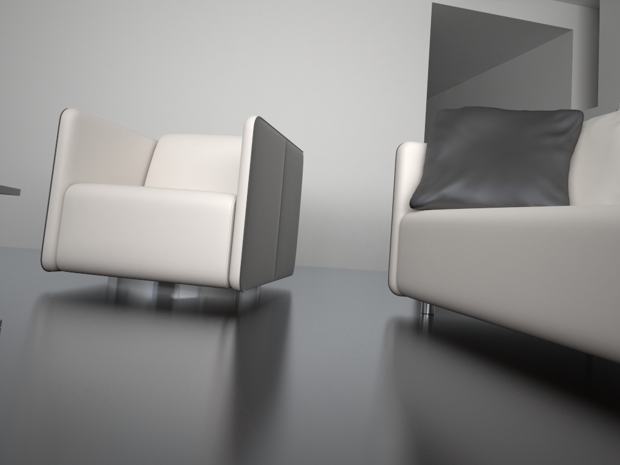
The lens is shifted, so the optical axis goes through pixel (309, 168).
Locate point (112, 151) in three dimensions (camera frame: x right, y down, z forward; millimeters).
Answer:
(-828, -73, 2233)

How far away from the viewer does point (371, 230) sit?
165 inches

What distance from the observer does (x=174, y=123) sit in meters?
3.90

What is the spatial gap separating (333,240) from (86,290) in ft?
8.00

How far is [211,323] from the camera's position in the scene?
146 centimetres

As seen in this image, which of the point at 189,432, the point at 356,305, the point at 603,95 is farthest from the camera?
the point at 603,95

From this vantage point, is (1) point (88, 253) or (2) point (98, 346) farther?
(1) point (88, 253)

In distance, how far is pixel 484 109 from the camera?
2087 millimetres

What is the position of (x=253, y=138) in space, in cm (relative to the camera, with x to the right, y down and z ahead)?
(-19, -10, 182)

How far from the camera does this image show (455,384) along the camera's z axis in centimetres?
104

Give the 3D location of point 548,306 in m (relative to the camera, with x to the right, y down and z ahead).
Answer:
(0.56, 0.32, 1.24)

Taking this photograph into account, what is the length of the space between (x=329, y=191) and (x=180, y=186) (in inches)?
72.7

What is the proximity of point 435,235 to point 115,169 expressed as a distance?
1.35m

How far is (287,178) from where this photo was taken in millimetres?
2334

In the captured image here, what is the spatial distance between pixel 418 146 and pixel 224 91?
2232 mm

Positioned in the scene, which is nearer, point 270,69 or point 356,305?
point 356,305

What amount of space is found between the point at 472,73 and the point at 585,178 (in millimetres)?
4776

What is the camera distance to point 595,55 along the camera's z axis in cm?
486

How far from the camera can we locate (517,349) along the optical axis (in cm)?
145

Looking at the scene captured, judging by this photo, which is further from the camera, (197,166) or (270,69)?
(270,69)

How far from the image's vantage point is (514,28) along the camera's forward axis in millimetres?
4919

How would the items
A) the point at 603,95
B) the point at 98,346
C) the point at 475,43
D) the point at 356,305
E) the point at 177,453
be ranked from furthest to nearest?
1. the point at 475,43
2. the point at 603,95
3. the point at 356,305
4. the point at 98,346
5. the point at 177,453

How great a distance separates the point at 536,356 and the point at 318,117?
2988 millimetres
